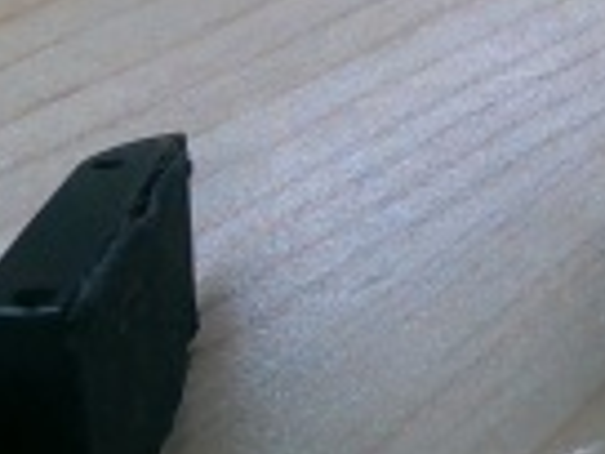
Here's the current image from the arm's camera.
In this photo, of the surface at column 504, row 64 and the surface at column 126, row 451, the one closer to the camera is the surface at column 126, row 451.
In this photo, of the surface at column 371, row 327 and the surface at column 64, row 411, the one closer to the camera is the surface at column 64, row 411.
The camera depth at the surface at column 335, row 86 is 12.2 cm.
Measured from the camera, the surface at column 322, row 158 is 11.8 cm away.
The surface at column 451, row 416 lies at roughly 10.3 cm from the camera.
Straight-line distance, the surface at column 64, row 411 to the surface at column 504, row 64: 7.6 cm.
